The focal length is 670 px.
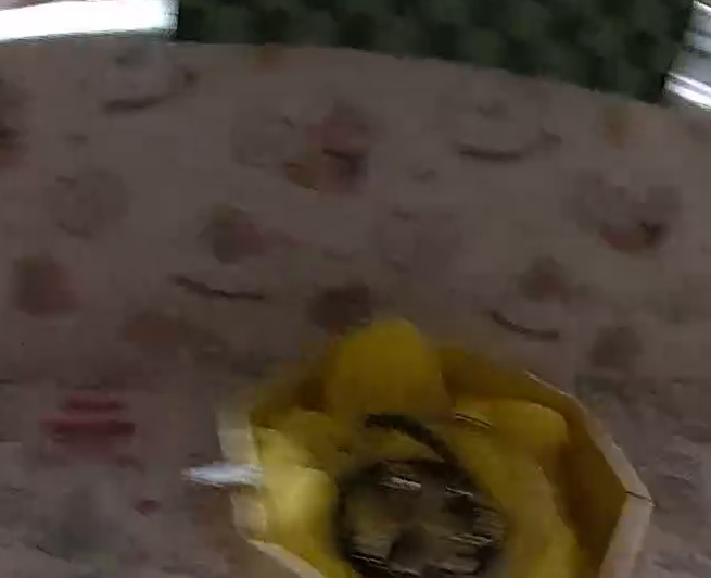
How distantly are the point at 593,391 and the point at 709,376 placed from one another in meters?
0.08

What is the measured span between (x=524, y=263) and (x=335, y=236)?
80 mm

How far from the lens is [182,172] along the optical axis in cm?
24.6

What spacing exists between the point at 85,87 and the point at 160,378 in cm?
12.4

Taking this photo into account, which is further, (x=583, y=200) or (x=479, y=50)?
(x=583, y=200)

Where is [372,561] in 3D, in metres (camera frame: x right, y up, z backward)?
(0.004, -0.079, -0.183)

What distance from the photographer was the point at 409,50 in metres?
0.21

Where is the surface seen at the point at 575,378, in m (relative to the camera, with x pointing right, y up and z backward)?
(0.107, -0.041, -0.309)

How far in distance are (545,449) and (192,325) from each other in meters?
0.15

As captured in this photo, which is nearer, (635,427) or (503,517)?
(503,517)

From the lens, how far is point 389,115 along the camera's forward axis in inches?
9.50

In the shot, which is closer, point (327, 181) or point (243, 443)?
point (243, 443)

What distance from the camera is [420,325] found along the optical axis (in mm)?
292

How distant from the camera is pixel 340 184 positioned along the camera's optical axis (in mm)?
255

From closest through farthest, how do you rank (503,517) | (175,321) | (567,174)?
(503,517)
(567,174)
(175,321)

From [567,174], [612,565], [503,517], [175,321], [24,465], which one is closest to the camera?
[612,565]

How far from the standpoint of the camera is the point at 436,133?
0.25 meters

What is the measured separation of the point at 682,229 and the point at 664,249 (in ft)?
0.04

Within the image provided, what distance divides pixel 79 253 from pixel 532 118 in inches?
7.23

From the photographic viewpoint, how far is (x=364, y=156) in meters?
0.25

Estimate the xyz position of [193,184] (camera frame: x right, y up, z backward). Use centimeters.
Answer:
(-6.1, 4.2, -24.8)

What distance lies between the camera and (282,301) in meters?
0.28

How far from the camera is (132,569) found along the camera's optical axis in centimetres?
18.9
